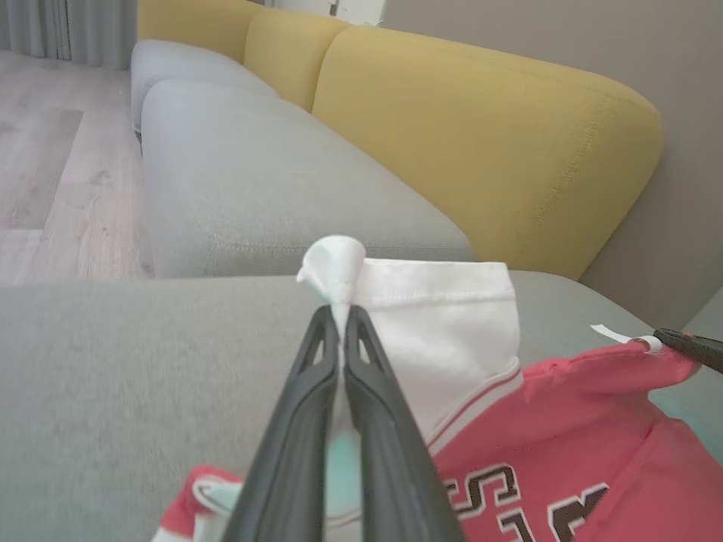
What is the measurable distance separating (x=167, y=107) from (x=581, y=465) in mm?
1130

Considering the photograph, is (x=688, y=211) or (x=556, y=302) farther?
(x=688, y=211)

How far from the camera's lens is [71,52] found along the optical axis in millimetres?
2551

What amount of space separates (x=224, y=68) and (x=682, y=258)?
1.778 meters

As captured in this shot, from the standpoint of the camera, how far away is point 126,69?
2754mm

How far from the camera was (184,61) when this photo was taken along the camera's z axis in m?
1.524

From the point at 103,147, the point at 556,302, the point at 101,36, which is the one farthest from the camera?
the point at 101,36

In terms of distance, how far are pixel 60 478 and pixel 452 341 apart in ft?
0.651

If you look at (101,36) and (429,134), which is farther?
(101,36)

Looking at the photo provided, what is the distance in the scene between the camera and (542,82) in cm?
73.1

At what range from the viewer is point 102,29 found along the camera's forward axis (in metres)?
2.566

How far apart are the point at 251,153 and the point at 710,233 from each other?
901mm

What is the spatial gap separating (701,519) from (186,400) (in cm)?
35.8

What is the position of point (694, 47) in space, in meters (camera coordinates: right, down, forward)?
(0.658, -0.443, 0.744)

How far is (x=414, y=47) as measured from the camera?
1.031 metres

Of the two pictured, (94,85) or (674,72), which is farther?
(94,85)

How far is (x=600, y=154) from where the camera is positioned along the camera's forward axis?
2.220 feet

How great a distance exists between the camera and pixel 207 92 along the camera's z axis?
1093mm

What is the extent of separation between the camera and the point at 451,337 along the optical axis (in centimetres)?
15.2

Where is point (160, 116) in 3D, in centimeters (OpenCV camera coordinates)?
(-51.7, -40.0, 92.8)

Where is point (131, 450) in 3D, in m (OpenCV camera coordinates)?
(-0.123, 0.096, 0.183)

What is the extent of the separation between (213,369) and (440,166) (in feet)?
2.588

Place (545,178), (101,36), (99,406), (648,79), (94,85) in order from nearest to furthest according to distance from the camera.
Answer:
(99,406), (545,178), (648,79), (94,85), (101,36)
